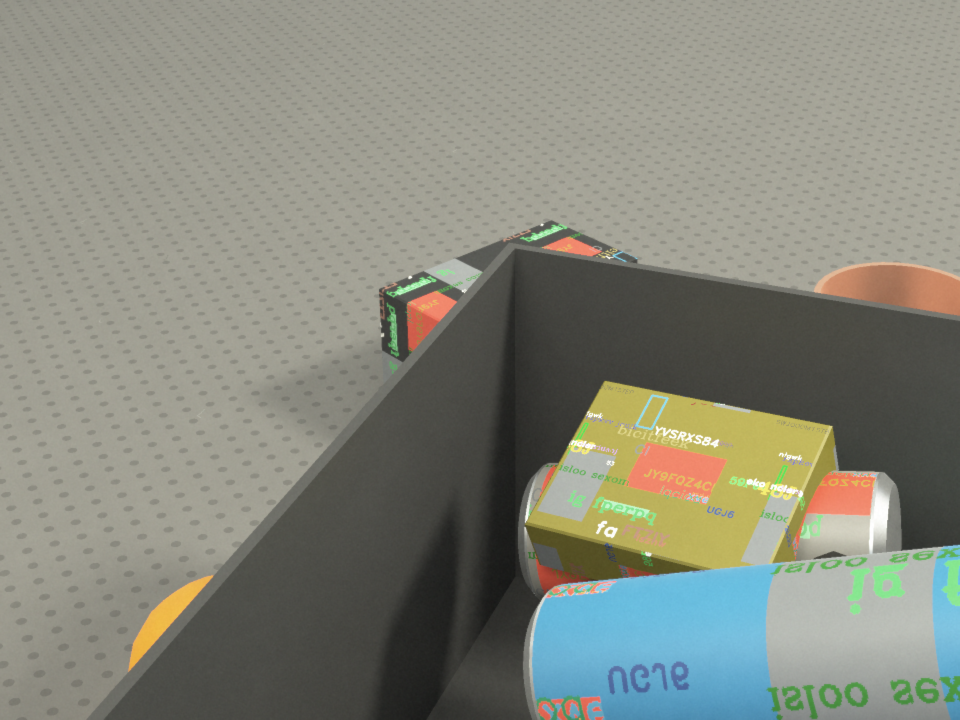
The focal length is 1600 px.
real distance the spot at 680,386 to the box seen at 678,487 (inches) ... 4
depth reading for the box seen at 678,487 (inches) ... 22
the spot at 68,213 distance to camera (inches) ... 43
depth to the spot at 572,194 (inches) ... 44
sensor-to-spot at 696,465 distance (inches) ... 22
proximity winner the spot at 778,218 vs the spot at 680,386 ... spot at 680,386
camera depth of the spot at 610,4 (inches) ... 59
